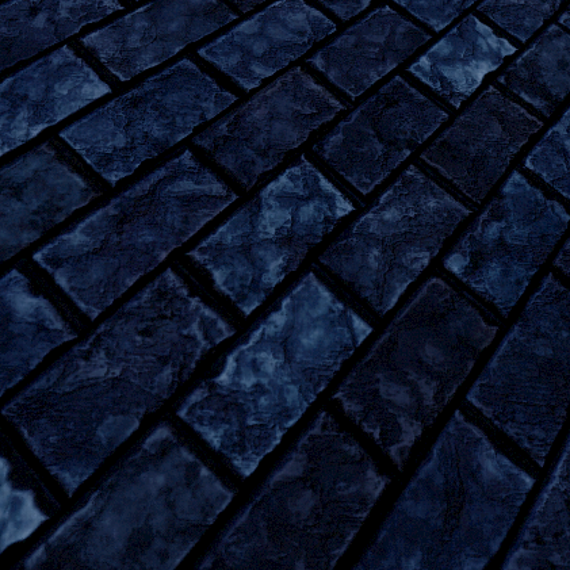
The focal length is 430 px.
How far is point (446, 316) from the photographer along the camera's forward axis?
0.88m

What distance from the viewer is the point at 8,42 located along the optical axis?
2.99ft

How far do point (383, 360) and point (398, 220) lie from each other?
30 centimetres

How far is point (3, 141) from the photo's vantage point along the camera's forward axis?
2.76 ft

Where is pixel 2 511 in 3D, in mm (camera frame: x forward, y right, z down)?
(678, -411, 323)

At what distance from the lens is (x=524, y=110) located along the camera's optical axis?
42.7 inches

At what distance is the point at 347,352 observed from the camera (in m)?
0.82

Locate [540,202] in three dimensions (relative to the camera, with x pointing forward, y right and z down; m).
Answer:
(1.00, 0.60, -0.20)

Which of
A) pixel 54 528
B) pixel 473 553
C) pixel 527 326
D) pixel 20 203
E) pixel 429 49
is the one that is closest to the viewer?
pixel 54 528

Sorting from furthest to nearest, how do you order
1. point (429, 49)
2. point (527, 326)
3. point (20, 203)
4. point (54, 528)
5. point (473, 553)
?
point (429, 49) → point (527, 326) → point (20, 203) → point (473, 553) → point (54, 528)

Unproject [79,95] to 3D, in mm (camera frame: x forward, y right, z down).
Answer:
(898, -445, -413)

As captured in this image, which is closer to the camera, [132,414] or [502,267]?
[132,414]

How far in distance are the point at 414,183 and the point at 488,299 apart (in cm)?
29

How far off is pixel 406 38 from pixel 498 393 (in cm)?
91

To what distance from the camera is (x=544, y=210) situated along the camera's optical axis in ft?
3.26

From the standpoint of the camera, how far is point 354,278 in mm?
870

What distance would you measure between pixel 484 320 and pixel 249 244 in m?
0.50

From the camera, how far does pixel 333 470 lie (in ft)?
2.50

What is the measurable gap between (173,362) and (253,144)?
49cm

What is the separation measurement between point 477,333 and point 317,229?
1.24 feet

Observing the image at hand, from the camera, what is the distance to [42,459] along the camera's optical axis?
2.31 feet

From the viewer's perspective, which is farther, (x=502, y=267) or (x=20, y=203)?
(x=502, y=267)

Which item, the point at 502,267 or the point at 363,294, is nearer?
the point at 363,294
